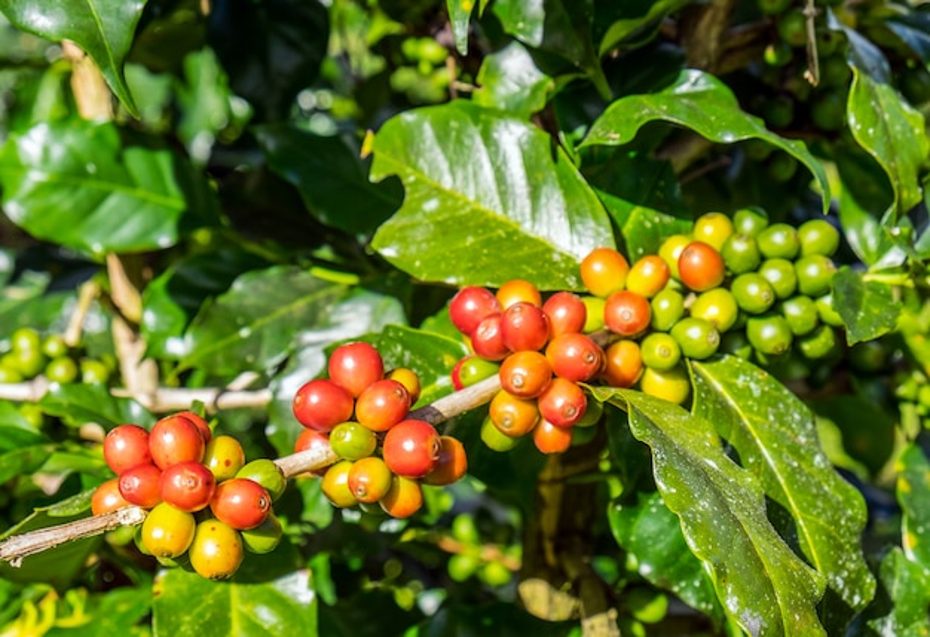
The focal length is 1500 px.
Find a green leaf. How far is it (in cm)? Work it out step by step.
Position in the image: (788, 466)
Edges: (719, 360), (871, 597)
Span in the image = √((871 - 719)² + (597 - 360)²) = 282 px
Physical span ≈ 7.7 cm
Distance = focal length × physical span / span in the image = 1500 × 7.7 / 282 = 41.0 cm
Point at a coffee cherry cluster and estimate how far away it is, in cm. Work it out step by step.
Position in the image: (192, 493)
Edges: (104, 441), (277, 544)
Span in the image = √((277 - 104)² + (544 - 441)²) = 201 px
Physical span ≈ 4.6 cm
Distance = focal length × physical span / span in the image = 1500 × 4.6 / 201 = 34.3 cm
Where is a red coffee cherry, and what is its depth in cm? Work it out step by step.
Position in the image: (323, 404)
Edges: (293, 406), (354, 403)
Span in the image = √((354 - 293)² + (406 - 403)²) = 61 px
Physical span ≈ 1.5 cm
Distance = focal length × physical span / span in the image = 1500 × 1.5 / 61 = 36.9 cm
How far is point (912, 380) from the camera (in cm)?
49.8
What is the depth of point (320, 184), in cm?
51.4
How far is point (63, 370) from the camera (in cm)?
54.7
